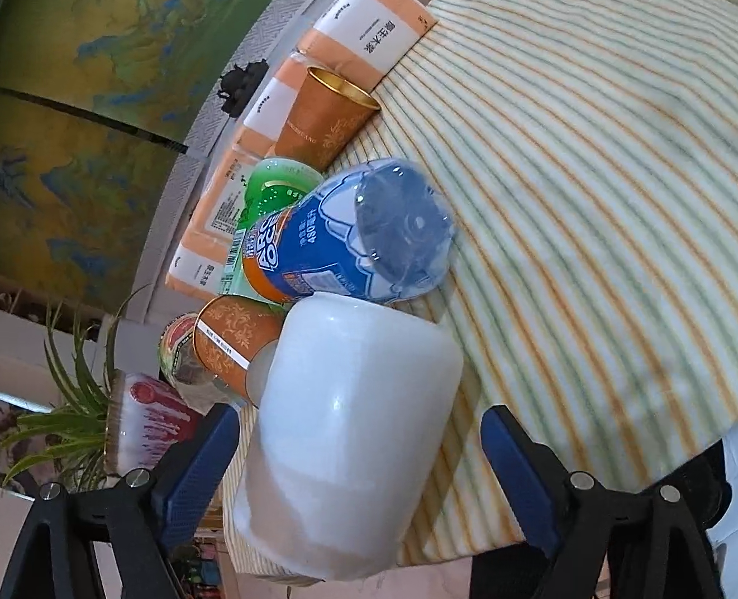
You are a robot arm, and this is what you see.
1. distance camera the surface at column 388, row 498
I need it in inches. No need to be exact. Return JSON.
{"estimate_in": 4}
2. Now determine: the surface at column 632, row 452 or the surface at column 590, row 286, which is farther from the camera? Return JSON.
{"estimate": "surface at column 590, row 286"}
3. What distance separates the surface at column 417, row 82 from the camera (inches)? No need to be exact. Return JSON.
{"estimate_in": 9}
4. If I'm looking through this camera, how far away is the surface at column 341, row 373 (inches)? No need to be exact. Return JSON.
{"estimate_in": 4}
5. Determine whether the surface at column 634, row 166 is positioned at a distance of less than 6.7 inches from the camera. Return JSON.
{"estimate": true}
